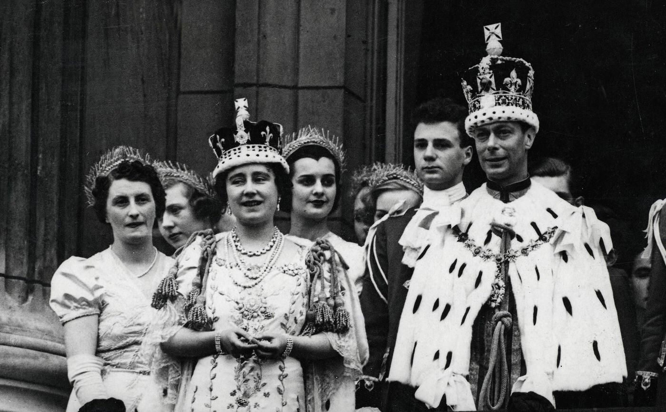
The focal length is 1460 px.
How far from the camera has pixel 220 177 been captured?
699 centimetres

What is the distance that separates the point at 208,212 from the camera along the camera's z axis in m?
7.74

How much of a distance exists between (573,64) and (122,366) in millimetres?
2867

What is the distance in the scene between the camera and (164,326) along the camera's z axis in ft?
22.2

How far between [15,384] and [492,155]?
276 cm

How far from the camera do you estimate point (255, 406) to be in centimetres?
653

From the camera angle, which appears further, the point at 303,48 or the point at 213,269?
the point at 303,48

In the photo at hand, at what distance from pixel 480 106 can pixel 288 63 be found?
1272 millimetres

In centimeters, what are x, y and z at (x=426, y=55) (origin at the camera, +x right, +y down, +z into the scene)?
(51, -82, 795)

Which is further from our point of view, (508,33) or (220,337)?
(508,33)

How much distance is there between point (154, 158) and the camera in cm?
795

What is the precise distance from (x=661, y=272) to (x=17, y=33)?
378cm

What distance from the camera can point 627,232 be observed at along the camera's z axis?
741 centimetres

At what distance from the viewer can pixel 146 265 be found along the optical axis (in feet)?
24.3

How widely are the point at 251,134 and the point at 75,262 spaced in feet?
4.12

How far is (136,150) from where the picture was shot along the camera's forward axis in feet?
26.0

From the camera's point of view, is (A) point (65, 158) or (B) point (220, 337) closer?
(B) point (220, 337)

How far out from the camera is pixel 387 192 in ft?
25.1

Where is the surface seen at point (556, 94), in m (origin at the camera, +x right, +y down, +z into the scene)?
(1.17, -0.58, 7.65)

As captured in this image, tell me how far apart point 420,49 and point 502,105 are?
3.04ft

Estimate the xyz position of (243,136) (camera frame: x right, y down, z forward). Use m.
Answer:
(-0.43, -0.33, 6.97)
